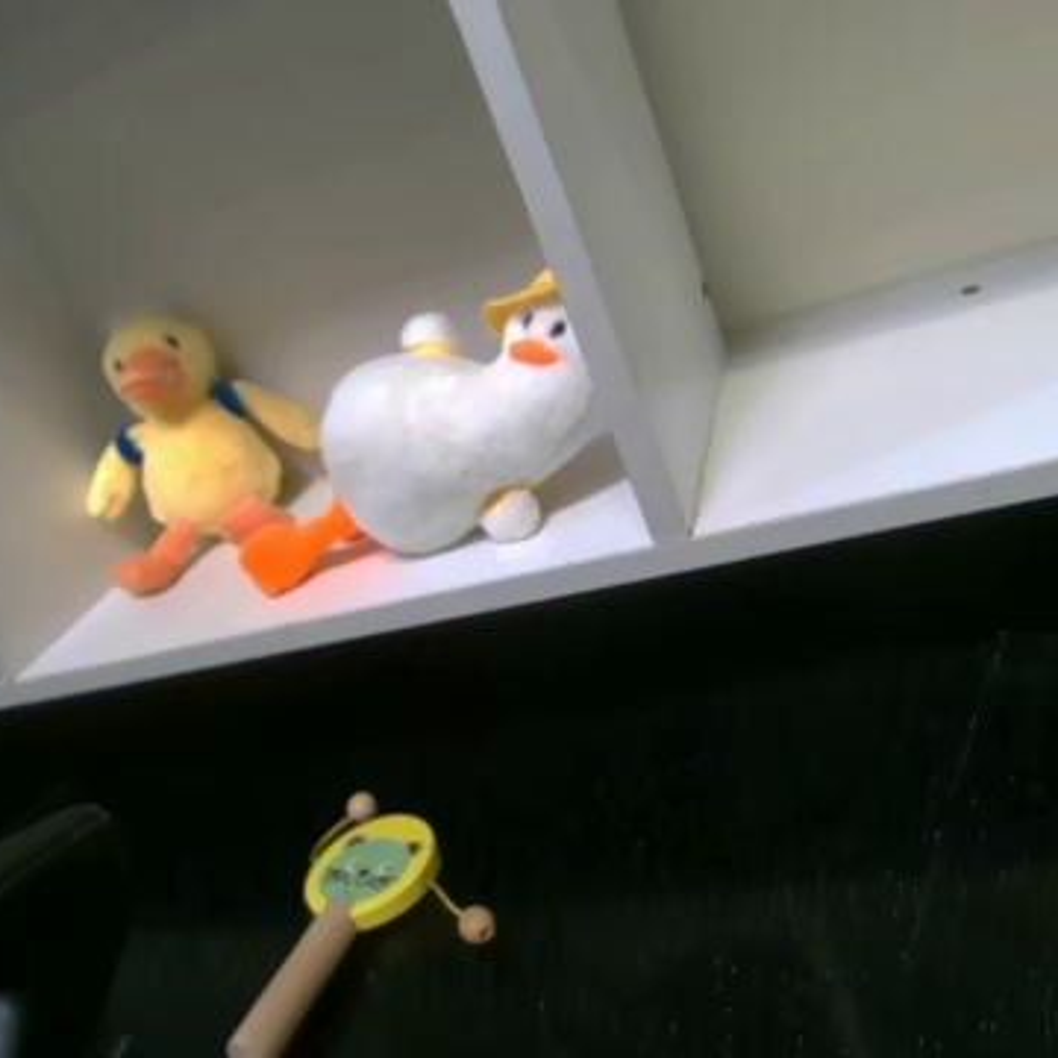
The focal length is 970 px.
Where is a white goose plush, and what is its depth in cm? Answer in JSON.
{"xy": [451, 430], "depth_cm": 34.3}
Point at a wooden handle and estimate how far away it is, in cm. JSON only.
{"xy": [280, 1009], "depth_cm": 30.4}
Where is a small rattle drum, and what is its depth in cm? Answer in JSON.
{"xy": [371, 856], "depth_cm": 36.1}
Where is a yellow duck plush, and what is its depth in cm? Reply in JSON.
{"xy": [195, 451], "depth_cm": 45.9}
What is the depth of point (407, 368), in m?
0.358
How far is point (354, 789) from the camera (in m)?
0.418
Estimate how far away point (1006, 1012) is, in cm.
24.1
